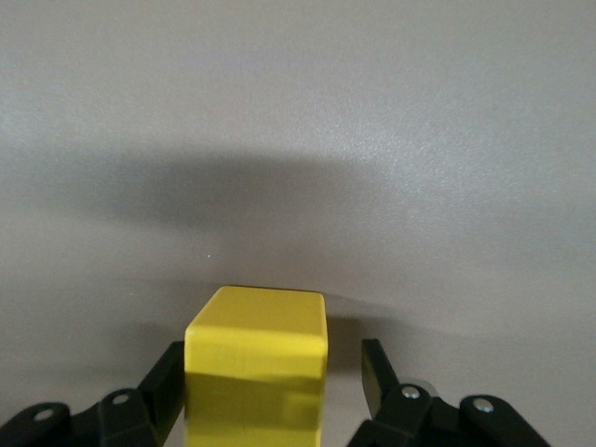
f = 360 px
Please estimate how far point x=61, y=385 lies from point x=16, y=142. Use cm. Number only.
=> 12.1
How far away does point x=548, y=206 sit from the point where this was shot in cm? Number only.
=> 15.9
If I'm looking through this camera, how far away is point x=16, y=142 in cm? Number only.
=> 16.7
Straight-line distance, point x=548, y=206 to point x=280, y=24 in cm? Number only.
=> 14.3
